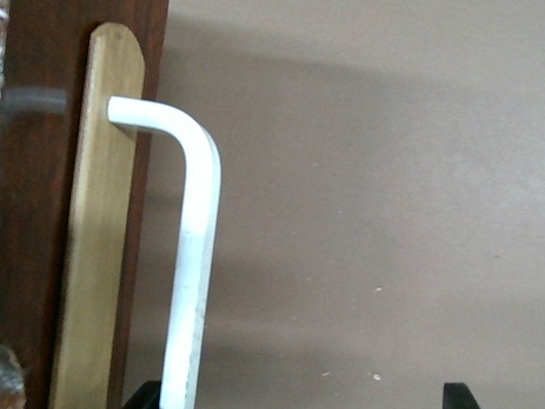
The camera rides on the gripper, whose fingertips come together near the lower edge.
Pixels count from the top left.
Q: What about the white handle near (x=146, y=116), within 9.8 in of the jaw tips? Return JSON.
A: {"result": true}
